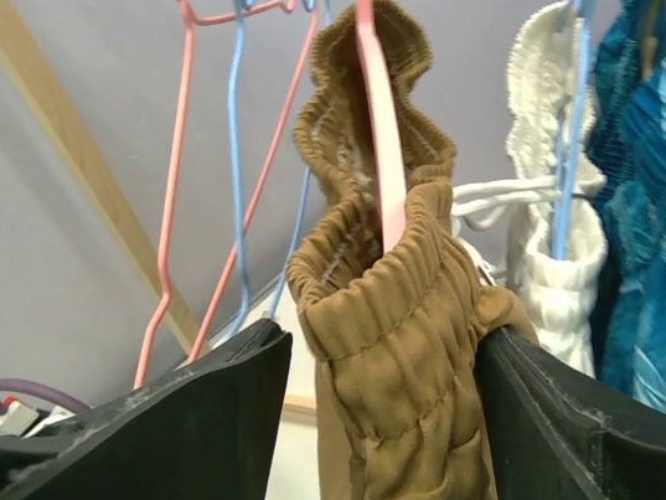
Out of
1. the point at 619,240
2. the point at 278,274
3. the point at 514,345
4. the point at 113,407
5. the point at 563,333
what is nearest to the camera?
the point at 113,407

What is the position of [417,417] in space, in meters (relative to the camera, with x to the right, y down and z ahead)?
(0.017, 0.033, 0.103)

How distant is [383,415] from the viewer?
100 millimetres

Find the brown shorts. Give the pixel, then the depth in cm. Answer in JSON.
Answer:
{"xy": [402, 387], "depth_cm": 10.2}

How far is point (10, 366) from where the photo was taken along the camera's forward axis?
0.610m

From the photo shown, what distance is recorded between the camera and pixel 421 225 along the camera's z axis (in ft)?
0.373

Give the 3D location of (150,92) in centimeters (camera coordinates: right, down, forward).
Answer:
(-19.1, -16.7, 59.2)

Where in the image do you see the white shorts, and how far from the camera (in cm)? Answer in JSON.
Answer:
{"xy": [545, 263], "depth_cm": 21.4}

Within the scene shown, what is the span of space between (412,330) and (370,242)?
3.2cm

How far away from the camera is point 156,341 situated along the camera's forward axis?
2.484ft

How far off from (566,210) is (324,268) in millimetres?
143

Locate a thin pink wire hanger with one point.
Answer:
[169, 214]

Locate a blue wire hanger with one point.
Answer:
[237,151]

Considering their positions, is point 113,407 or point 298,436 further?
point 298,436

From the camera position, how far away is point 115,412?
0.273 feet

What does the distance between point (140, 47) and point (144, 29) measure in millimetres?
18

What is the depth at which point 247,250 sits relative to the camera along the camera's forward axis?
2.651ft

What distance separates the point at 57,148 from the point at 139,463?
395 mm

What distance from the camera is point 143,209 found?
25.54 inches

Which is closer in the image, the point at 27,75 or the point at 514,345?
the point at 514,345

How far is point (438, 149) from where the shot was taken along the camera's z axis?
145mm
